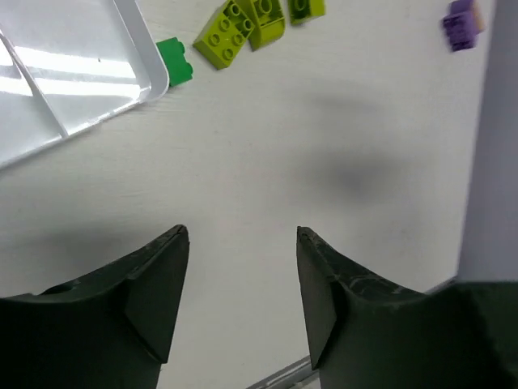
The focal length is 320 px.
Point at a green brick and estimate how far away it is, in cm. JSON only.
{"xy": [229, 27], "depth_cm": 26.5}
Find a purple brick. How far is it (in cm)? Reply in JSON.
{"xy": [461, 30], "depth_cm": 48.1}
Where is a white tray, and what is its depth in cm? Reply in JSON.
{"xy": [82, 61], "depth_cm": 22.7}
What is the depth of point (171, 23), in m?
0.260
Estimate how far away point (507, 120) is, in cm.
62.2
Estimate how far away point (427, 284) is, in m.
0.615
